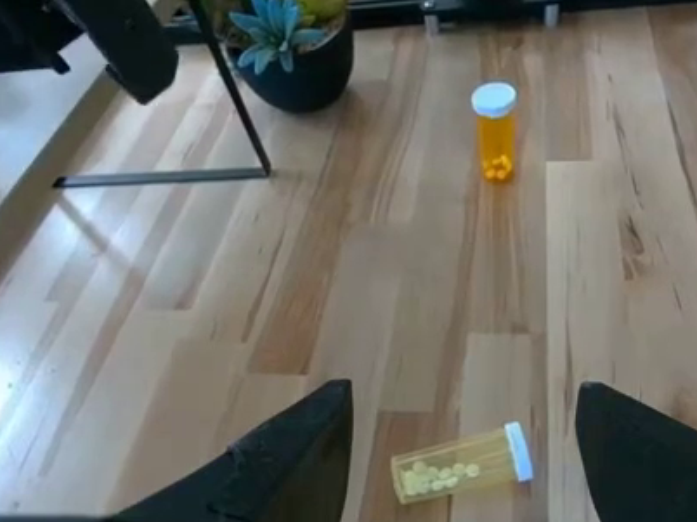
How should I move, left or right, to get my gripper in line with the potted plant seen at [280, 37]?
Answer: I'd say left.
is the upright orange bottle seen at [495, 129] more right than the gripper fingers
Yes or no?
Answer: Yes.
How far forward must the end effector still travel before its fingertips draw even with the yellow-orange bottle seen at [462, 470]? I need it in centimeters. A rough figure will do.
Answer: 14 cm forward.
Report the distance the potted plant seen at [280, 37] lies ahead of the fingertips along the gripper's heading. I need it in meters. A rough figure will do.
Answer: About 0.34 m.
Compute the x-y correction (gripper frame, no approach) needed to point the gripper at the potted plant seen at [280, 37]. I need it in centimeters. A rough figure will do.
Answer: In the gripper's frame, pointing the fingers straight at the potted plant seen at [280, 37] calls for a shift of 11 cm left and 10 cm up.
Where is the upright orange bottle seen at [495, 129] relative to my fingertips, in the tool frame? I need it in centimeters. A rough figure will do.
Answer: Move the gripper 3 cm right, 4 cm up and 28 cm forward.
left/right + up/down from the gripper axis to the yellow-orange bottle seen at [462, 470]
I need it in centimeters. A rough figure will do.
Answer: In the gripper's frame, pointing the fingers straight at the yellow-orange bottle seen at [462, 470] calls for a shift of 1 cm right and 11 cm down.
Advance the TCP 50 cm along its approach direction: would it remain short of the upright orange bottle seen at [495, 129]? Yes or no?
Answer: No.
